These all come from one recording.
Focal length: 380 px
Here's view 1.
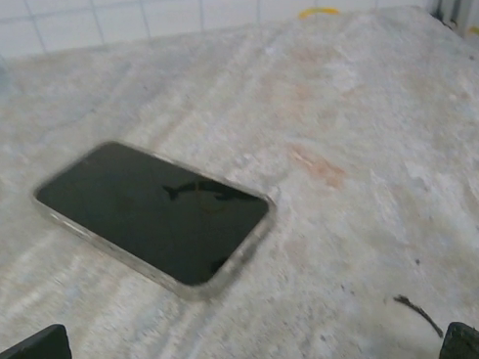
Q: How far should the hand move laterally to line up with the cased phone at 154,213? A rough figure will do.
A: Left by 6 centimetres
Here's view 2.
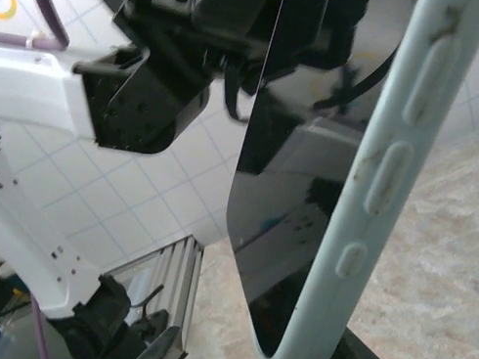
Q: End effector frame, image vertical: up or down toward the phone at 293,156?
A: Up
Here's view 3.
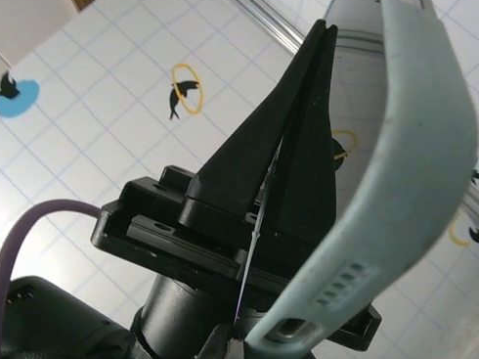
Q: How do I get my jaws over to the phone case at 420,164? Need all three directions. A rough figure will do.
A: Right by 2 centimetres, up by 6 centimetres and back by 4 centimetres
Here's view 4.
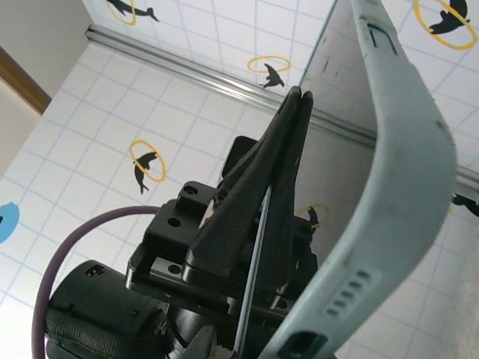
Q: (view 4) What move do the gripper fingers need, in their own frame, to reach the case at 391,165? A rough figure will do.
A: Right by 2 centimetres, up by 6 centimetres and back by 3 centimetres
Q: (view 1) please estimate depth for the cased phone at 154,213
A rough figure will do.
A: 22 centimetres
